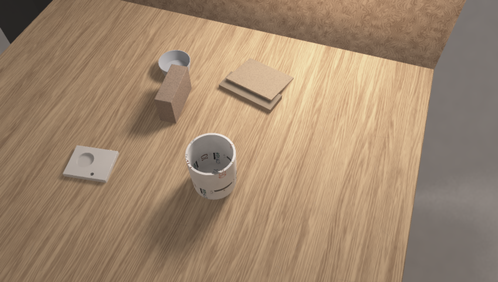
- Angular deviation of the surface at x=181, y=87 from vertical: 1 deg
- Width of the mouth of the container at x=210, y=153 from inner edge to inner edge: 0.076 metres
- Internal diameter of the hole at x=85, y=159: 0.032 metres
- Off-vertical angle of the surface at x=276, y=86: 79 deg
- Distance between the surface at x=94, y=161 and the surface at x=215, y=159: 0.225 metres
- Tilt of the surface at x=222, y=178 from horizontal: 89 deg
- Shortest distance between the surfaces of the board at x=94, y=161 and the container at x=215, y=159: 0.154 metres
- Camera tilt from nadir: 35 deg
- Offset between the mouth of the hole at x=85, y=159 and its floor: 0.006 metres
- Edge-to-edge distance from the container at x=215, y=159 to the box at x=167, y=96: 0.114 metres
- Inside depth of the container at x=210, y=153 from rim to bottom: 0.087 metres
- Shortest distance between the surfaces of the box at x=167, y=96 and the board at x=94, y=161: 0.105 metres
